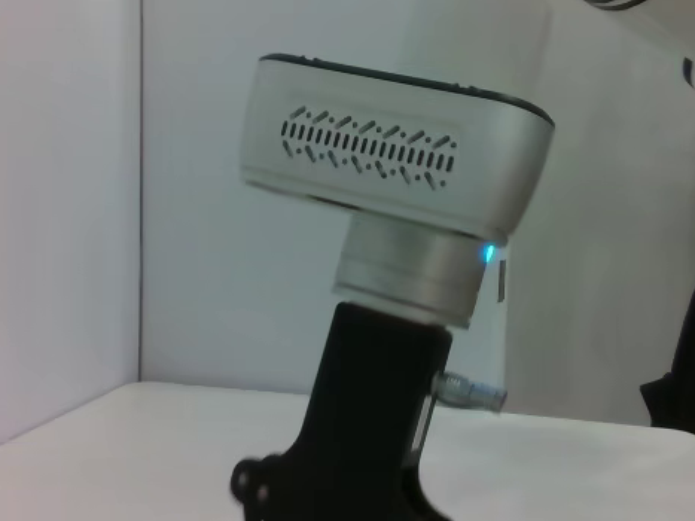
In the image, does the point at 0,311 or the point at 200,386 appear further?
the point at 200,386

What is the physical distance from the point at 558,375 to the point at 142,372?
42.33 inches

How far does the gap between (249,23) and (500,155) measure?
678mm

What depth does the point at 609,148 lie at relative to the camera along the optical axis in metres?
1.83

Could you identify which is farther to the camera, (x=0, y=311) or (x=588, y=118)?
(x=588, y=118)

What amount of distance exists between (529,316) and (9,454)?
125.2 centimetres

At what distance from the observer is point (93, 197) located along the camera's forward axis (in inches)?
34.80

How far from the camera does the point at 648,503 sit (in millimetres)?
681

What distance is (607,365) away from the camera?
6.042 feet

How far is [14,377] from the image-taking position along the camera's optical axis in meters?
0.78

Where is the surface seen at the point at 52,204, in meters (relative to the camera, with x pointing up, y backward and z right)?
(0.050, -0.819, -0.262)

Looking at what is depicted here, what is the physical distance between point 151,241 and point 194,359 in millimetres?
134

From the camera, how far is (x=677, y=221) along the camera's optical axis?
183.6 centimetres

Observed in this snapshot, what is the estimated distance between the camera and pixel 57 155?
82.0 cm

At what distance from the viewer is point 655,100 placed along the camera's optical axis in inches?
71.96

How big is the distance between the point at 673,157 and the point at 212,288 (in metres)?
1.21

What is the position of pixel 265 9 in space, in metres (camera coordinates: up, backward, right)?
(0.257, -0.926, -0.084)

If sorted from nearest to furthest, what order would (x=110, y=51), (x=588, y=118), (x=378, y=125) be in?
(x=378, y=125)
(x=110, y=51)
(x=588, y=118)

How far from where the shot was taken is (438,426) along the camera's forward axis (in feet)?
2.83

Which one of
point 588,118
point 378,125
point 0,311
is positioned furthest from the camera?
point 588,118

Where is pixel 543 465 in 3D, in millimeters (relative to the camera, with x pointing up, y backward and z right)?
(-171, -760, 164)

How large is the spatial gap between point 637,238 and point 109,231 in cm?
123.6

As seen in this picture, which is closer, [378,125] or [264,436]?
[378,125]
